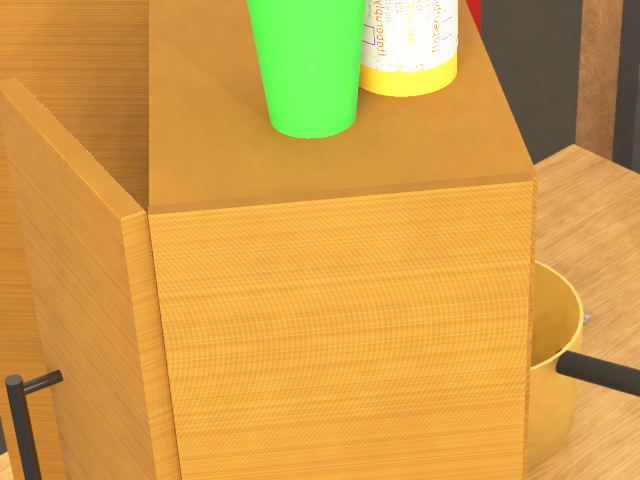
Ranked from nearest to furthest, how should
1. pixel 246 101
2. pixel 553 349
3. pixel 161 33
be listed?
pixel 246 101 < pixel 161 33 < pixel 553 349

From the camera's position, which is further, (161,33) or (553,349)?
(553,349)

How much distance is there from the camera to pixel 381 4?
0.811m

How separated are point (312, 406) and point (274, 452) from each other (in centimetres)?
3.8

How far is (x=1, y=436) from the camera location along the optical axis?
237.9cm

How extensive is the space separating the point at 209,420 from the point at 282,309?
0.082 metres

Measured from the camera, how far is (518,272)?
0.789 meters

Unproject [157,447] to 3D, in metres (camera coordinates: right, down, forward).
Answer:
(-0.088, 0.113, 0.832)

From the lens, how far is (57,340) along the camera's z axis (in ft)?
3.087

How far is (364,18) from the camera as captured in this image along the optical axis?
32.40 inches

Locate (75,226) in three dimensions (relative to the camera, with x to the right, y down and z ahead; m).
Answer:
(-0.132, -0.007, 0.823)

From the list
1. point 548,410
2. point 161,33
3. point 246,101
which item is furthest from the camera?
point 548,410

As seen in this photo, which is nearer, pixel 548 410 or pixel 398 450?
pixel 398 450

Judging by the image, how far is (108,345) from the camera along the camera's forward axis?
2.761ft

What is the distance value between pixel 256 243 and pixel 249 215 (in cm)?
1.7

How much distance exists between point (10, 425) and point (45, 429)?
3.1 cm

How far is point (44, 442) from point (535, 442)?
43.1cm

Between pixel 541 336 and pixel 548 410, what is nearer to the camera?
pixel 548 410

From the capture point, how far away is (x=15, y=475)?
4.421ft

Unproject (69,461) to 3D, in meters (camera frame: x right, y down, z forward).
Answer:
(-0.167, 0.148, 1.021)

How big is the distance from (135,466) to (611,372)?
1.769 ft

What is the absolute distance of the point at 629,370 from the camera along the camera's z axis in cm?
127.7

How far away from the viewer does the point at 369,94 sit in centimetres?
84.3
